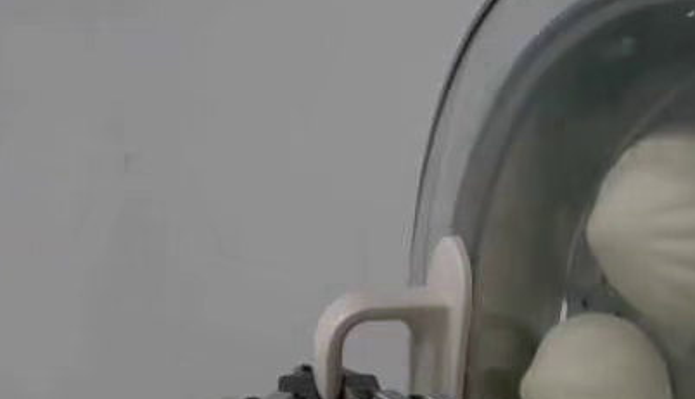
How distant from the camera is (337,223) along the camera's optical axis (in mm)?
522

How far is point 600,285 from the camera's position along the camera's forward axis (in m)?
0.292

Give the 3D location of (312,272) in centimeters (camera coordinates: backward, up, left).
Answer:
(-51.8, -6.7, 3.3)

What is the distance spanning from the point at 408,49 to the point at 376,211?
0.148 meters

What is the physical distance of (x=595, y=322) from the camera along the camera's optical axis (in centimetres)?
27.8

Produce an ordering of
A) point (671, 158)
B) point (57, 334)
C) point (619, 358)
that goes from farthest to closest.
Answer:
1. point (57, 334)
2. point (619, 358)
3. point (671, 158)

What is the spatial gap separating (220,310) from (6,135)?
251mm

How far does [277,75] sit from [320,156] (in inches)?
3.24

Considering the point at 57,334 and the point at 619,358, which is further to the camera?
the point at 57,334

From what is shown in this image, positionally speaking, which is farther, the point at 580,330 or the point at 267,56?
the point at 267,56

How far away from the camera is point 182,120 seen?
0.510 m

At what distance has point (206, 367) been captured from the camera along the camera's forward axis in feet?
1.645

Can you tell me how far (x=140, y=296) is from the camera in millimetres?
499

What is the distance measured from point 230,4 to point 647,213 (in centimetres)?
40.5

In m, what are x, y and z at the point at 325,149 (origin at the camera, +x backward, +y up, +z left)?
(-0.523, 0.044, 0.021)

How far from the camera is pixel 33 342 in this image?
486mm

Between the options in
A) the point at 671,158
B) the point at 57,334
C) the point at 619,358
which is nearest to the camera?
the point at 671,158

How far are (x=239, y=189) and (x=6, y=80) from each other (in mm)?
232

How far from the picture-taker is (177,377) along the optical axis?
1.632 ft

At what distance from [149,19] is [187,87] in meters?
0.068

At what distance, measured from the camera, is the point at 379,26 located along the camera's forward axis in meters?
0.527

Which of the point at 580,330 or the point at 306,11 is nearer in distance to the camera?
the point at 580,330

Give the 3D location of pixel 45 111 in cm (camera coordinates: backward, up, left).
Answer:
(-49.8, 8.0, 27.3)
